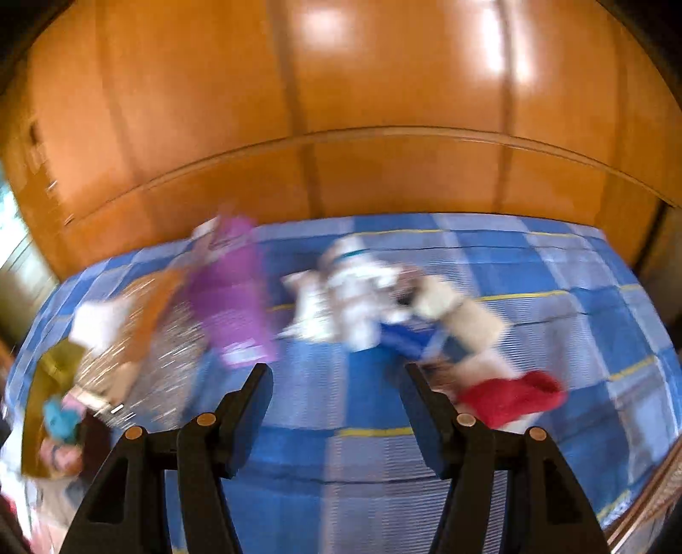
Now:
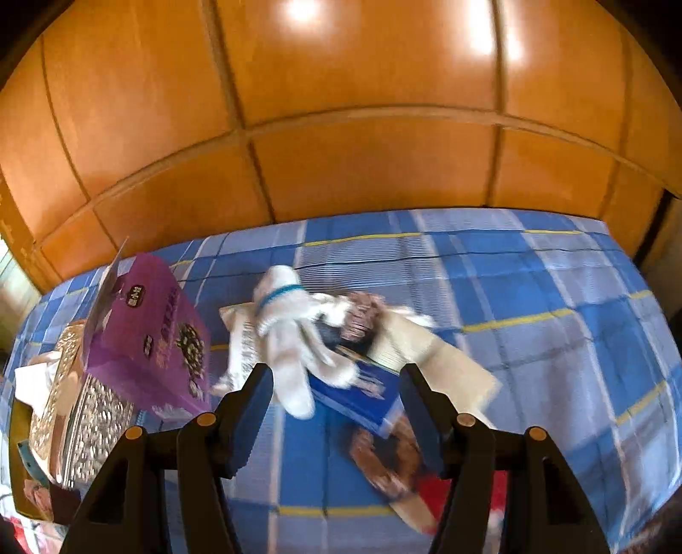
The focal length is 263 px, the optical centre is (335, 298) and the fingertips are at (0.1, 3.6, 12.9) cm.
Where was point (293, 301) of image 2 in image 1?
[359, 262]
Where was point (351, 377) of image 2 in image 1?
[402, 319]
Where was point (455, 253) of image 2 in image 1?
[472, 246]
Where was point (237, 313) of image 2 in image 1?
[305, 275]
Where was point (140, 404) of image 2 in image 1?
[218, 341]
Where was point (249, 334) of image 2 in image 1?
[321, 288]
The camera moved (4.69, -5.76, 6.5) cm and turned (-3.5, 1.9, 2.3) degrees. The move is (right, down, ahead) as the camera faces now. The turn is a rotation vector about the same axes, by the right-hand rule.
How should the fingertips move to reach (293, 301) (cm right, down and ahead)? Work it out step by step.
In image 1: (359, 262)
Lens distortion: small
Without the rotation = (359, 262) rotated by (3.5, -1.9, -2.3) degrees = (349, 245)
Parallax in x = 349 - 293 = 56 px
Pixels from centre = 349 - 335 = 14 px
Depth = (focal length · move right - pixels from centre · move ahead) / parallax = (263 · 4.69 - 14 · 6.5) / 56 = (1233.47 - 91) / 56 = 1142.47 / 56 = 20.4 cm
Right of the camera = (x - centre x) · depth / focal length = (293 - 335) · 20.4 / 263 = -3.3 cm
Down from the camera = (y - centre y) · depth / focal length = (301 - 298) · 20.4 / 263 = 0.2 cm
Offset = (right, down, depth) - fingertips = (-3.3, 0.2, 20.4) - (0.1, 3.6, 12.9) = (-3.4, -3.4, 7.5) cm
Between the fingers? no
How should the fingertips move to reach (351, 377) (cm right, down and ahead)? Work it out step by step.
In image 1: (402, 319)
Lens distortion: small
Without the rotation = (402, 319) rotated by (3.5, -1.9, -2.3) degrees = (393, 300)
Parallax in y = 300 - 377 = -77 px
Pixels from centre = 300 - 298 = 2 px
Depth = (focal length · move down - pixels from centre · move ahead) / parallax = (263 · (-5.76) - 2 · 6.5) / (-77) = (-1514.88 - 13) / (-77) = -1527.88 / (-77) = 19.8 cm
Right of the camera ≈ 1.3 cm
Down from the camera ≈ 6.1 cm
Offset = (right, down, depth) - fingertips = (1.3, 6.1, 19.8) - (0.1, 3.6, 12.9) = (1.2, 2.5, 6.9) cm
Between the fingers? no
